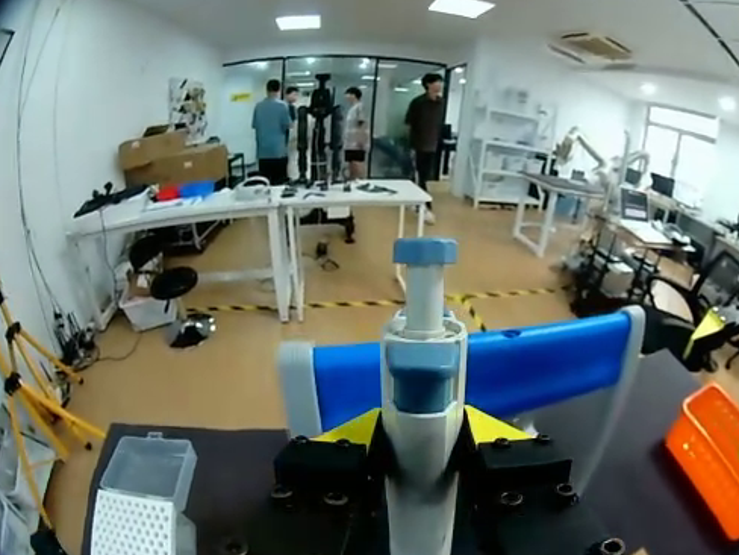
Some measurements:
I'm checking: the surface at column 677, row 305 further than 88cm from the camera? Yep.
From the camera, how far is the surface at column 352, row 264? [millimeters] 2610mm.
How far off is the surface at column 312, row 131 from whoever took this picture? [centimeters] 271.8cm.
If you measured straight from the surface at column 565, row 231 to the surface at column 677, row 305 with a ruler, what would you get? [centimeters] 188.7cm.
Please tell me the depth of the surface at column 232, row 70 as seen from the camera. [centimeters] 442.7cm.
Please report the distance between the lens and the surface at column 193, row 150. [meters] 2.533m.
